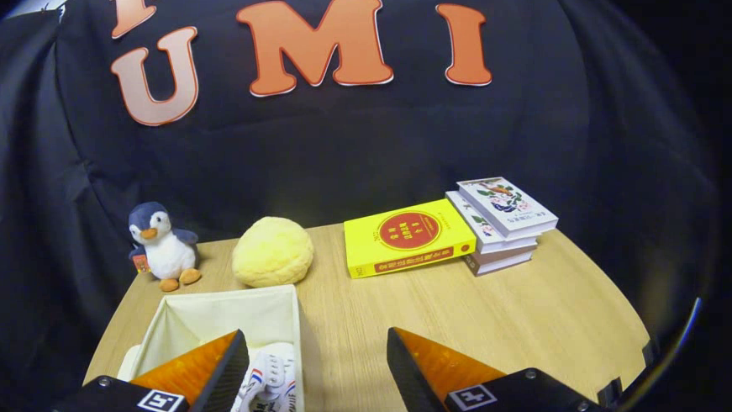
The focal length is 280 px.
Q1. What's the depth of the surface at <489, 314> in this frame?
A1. 42.2 cm

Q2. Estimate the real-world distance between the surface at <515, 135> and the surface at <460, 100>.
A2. 23.9 cm

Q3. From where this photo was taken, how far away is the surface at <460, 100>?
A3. 70.5 cm

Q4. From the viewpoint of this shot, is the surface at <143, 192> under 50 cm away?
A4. no

